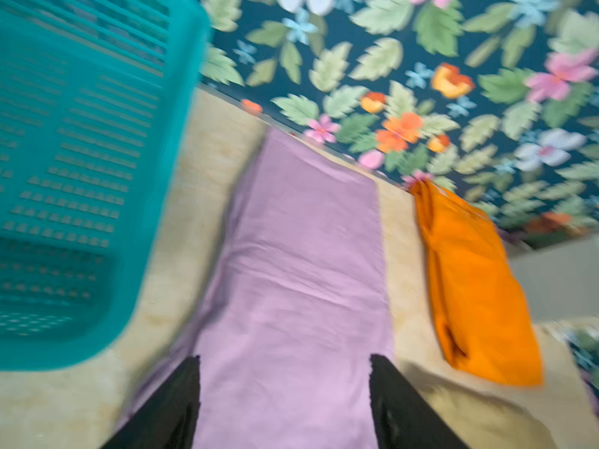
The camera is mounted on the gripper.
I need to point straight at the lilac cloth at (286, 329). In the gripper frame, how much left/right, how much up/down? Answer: left by 5 millimeters and down by 138 millimeters
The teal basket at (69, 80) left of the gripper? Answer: yes
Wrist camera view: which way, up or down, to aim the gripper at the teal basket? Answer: up
